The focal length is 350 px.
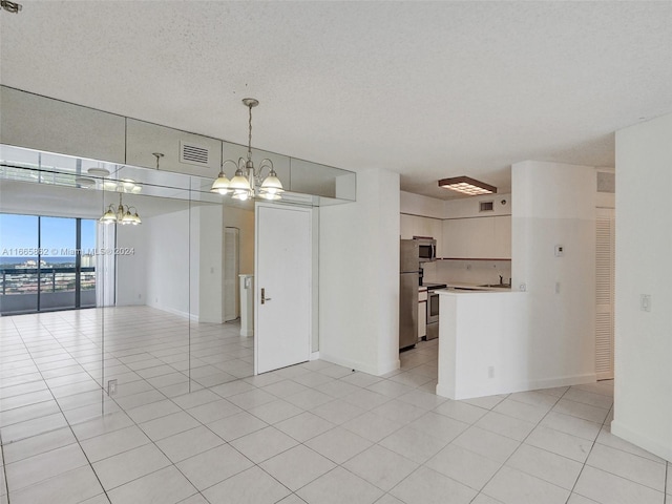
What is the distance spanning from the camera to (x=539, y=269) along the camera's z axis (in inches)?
164

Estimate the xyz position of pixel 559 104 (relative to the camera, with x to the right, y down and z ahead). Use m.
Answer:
(1.70, -1.12, 2.65)

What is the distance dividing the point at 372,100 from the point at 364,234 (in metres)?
2.35

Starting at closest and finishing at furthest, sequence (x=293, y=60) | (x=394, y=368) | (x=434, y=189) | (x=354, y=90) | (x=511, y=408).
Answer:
(x=293, y=60) → (x=354, y=90) → (x=511, y=408) → (x=394, y=368) → (x=434, y=189)

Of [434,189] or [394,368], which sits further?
[434,189]

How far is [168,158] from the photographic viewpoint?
325 centimetres

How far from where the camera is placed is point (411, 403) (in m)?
3.74

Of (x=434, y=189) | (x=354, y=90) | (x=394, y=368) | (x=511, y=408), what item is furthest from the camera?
(x=434, y=189)

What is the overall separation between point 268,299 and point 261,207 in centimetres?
122

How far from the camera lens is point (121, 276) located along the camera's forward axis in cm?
384

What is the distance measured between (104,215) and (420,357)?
4596 mm

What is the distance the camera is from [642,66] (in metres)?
2.11

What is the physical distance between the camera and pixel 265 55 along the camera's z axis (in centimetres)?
202

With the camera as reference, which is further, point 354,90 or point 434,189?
point 434,189

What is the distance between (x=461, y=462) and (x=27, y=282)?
4348mm

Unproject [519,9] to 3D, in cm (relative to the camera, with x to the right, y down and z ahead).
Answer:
(85, -113, 162)

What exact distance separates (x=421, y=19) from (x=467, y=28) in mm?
259

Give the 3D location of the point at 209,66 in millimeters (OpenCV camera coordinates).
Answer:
(-786, -1151, 2160)

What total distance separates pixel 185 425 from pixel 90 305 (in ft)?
5.75

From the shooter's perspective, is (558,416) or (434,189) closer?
(558,416)

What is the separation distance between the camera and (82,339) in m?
3.70

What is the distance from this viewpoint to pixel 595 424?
3.28m

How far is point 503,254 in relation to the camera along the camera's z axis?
6.39 metres
